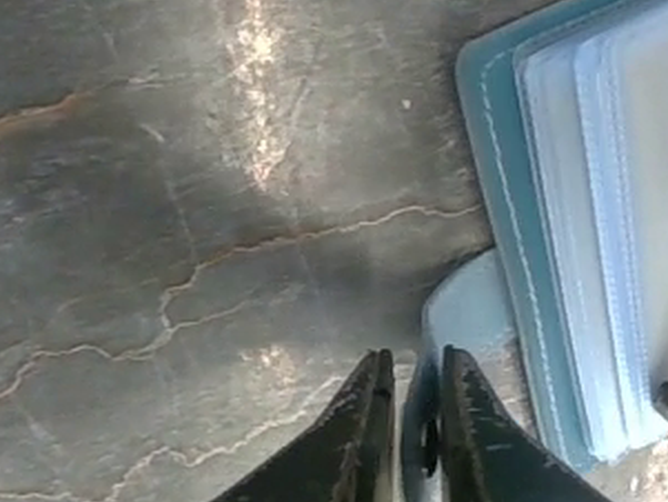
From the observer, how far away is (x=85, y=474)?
15.2 cm

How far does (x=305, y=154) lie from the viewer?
0.482ft

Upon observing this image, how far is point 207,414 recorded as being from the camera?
0.157m

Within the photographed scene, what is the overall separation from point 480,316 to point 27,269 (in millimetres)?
83

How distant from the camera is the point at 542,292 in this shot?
0.535ft

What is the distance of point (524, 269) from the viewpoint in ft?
0.534

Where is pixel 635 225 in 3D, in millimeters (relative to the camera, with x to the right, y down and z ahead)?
(57, -5, 159)

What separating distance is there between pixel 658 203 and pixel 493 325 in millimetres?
40

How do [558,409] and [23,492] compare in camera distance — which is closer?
[23,492]

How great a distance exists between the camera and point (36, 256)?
137 millimetres

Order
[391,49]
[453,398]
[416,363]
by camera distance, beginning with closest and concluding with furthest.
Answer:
[453,398] → [391,49] → [416,363]

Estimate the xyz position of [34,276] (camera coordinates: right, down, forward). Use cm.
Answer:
(-4.5, 0.4, 13.8)

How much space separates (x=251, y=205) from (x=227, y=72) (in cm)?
2.2

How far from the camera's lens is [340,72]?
5.69 inches

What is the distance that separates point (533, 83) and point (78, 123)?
0.072 m

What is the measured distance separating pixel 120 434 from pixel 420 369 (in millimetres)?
55

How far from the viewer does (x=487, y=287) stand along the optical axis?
6.66 inches

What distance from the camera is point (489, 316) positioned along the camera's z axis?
17.2cm

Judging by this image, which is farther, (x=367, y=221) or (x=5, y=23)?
(x=367, y=221)

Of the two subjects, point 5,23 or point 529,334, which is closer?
point 5,23

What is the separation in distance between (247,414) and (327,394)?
0.051 feet

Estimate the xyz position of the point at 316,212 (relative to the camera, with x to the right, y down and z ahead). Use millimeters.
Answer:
(-3, -7, 151)

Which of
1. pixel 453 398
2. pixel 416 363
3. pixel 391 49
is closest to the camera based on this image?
pixel 453 398
